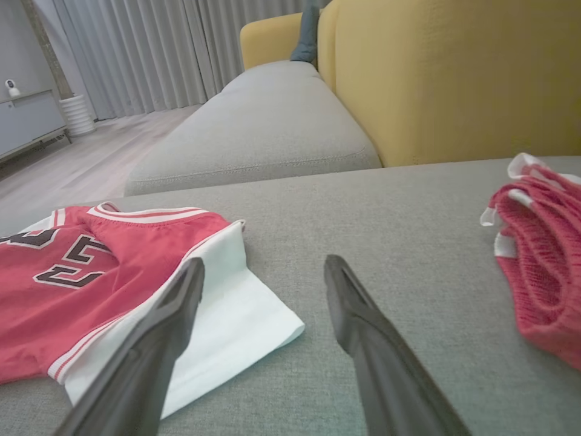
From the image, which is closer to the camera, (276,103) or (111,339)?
(111,339)

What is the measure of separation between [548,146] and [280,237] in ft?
1.594

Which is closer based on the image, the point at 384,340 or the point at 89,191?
the point at 384,340

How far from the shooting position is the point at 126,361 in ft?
0.204

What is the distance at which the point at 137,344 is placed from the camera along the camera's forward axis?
6.7cm

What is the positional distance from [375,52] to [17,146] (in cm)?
269.8

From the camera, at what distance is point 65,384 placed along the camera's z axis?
6.15 inches

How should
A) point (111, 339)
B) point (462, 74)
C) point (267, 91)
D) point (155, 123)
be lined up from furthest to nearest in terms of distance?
point (155, 123) > point (267, 91) > point (462, 74) > point (111, 339)

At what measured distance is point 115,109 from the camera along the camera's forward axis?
3559 millimetres

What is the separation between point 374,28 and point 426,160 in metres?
0.331

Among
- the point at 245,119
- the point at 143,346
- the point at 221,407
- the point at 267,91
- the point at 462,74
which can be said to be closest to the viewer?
the point at 143,346

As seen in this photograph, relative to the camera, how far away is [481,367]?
15.9 cm

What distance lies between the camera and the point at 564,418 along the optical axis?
5.37 inches

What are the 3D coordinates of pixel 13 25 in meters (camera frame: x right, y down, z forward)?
(-2.520, -1.775, 2.504)

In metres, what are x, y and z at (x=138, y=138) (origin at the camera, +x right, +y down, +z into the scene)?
(-1.287, -0.679, 2.470)

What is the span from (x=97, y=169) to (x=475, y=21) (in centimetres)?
206.6

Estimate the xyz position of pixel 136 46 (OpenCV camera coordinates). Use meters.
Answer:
(-1.700, -1.900, 3.251)

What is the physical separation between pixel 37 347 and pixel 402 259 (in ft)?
0.872

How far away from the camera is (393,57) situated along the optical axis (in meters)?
0.557

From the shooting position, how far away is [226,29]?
3196mm

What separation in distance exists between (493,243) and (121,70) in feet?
13.545

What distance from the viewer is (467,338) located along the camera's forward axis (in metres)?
0.173

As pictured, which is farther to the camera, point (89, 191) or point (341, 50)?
point (89, 191)
